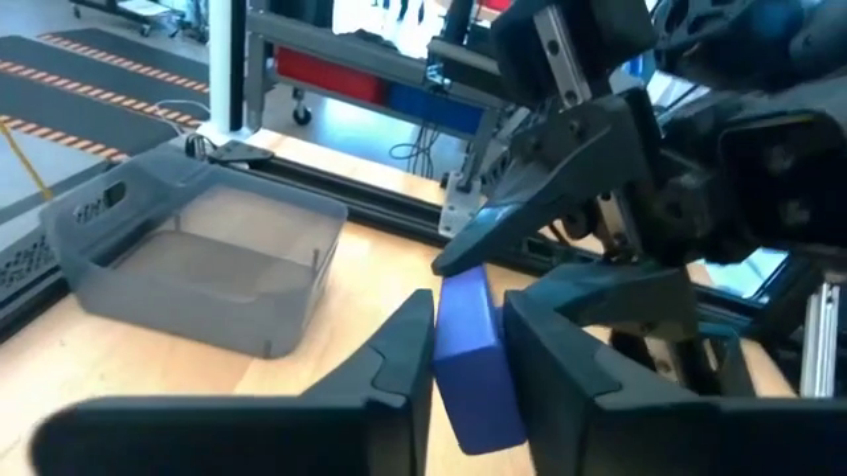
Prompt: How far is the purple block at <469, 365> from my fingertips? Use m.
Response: 0.023

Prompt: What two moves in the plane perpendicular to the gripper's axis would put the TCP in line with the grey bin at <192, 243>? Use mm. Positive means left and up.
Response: (242, -89)

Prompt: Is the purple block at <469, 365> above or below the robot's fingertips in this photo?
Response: below

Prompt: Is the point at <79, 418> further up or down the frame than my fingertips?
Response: down

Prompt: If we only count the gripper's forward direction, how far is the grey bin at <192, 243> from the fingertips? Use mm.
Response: 297

